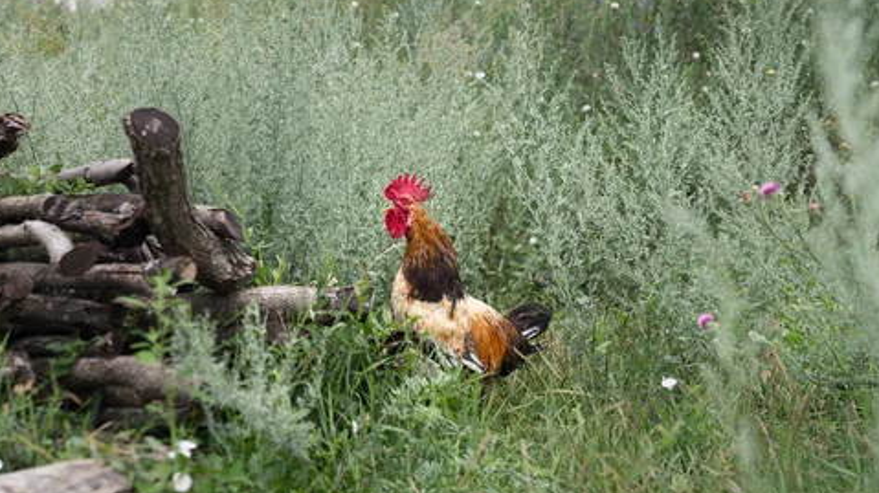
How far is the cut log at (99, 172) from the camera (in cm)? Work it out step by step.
Edge pixels: (55, 177), (134, 170)
Real span ≈ 26.3 cm
Span in the image = sqrt((134 - 55)^2 + (177 - 170)^2) = 79 px
Focal length ≈ 1110 px
Distance from the camera = focal length * real span / span in the image = 1110 * 26.3 / 79 = 369.5 cm
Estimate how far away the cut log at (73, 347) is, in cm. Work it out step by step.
Edge pixels: (10, 346), (122, 343)
Real span ≈ 32.6 cm
Span in the image = sqrt((122 - 10)^2 + (346 - 343)^2) = 112 px
Distance from the camera = focal length * real span / span in the image = 1110 * 32.6 / 112 = 323.1 cm
